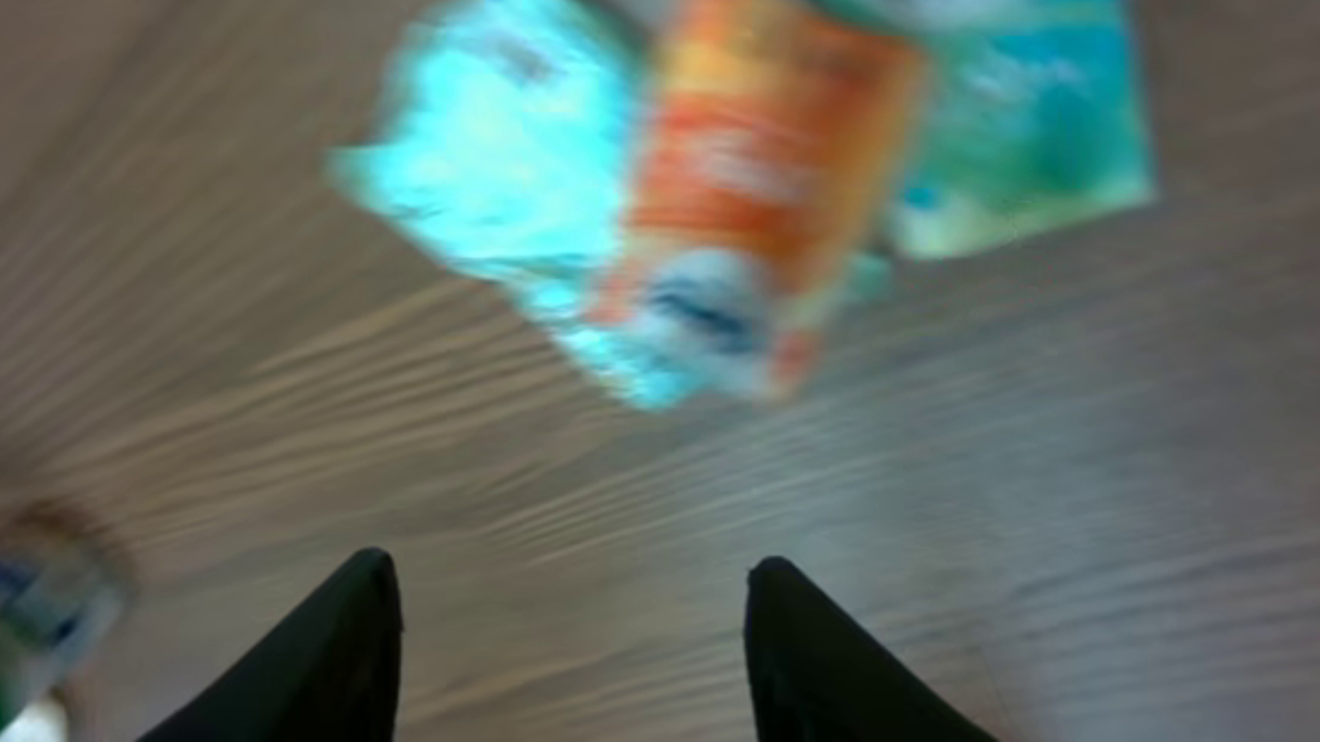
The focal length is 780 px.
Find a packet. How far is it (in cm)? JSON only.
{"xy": [786, 89], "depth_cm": 15.2}
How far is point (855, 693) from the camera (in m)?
0.06
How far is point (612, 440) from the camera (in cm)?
26.0
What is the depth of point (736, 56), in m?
0.15
